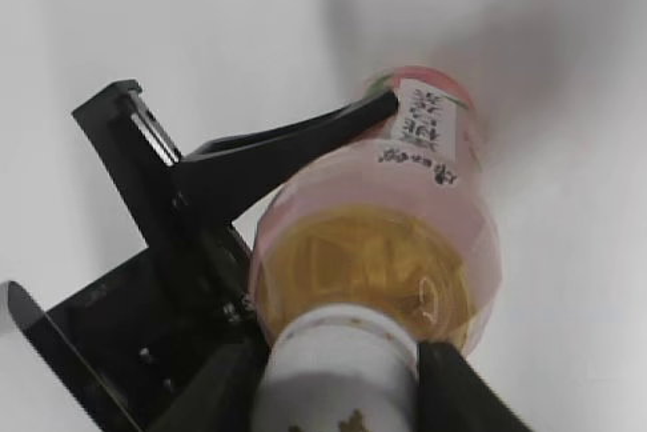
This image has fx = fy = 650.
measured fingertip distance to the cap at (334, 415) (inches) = 0.4
